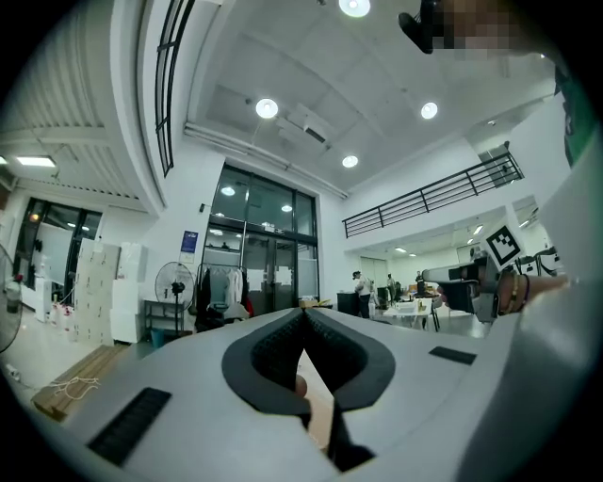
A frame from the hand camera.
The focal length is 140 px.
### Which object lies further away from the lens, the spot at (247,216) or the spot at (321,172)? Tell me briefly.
the spot at (321,172)

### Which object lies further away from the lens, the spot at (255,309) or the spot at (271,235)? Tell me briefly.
the spot at (271,235)

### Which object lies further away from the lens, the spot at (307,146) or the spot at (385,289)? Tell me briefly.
the spot at (385,289)

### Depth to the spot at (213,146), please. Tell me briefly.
3.31 metres from the camera.

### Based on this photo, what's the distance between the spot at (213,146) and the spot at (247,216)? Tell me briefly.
2.35 metres or so.

